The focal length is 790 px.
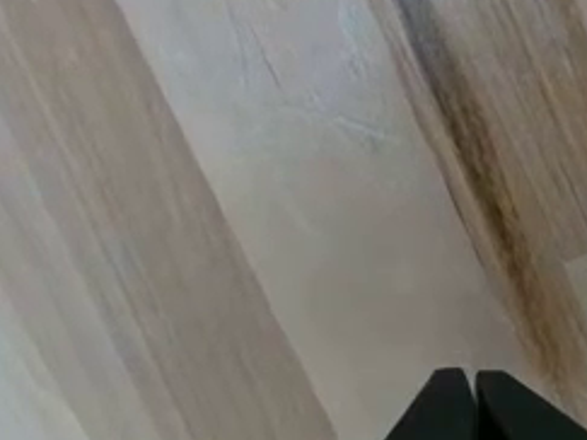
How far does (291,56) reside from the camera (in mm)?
117

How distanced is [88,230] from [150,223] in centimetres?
1.2

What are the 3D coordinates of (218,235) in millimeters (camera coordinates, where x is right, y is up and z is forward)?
(-11, -3, 126)

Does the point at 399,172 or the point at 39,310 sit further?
the point at 39,310

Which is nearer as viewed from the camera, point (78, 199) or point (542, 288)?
point (542, 288)

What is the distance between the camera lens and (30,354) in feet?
0.470

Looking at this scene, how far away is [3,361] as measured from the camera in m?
0.146

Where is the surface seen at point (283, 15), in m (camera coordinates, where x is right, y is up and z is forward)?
(-0.001, 0.029, 0.116)

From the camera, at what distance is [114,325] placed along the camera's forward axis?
0.136 meters

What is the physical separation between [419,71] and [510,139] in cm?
1.6

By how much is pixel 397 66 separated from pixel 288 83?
0.054 ft

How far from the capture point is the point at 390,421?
0.122 m

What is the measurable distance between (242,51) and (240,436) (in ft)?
0.202

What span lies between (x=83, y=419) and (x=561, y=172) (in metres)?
0.092

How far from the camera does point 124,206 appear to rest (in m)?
0.131

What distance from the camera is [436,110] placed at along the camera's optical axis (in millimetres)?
110

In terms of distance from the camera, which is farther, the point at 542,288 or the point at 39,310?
the point at 39,310

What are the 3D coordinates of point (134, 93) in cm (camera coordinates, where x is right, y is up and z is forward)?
(-2.3, 1.9, 12.7)

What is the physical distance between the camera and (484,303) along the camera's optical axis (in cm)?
11.3

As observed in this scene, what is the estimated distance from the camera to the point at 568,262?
0.107 meters

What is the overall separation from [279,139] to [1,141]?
0.048m
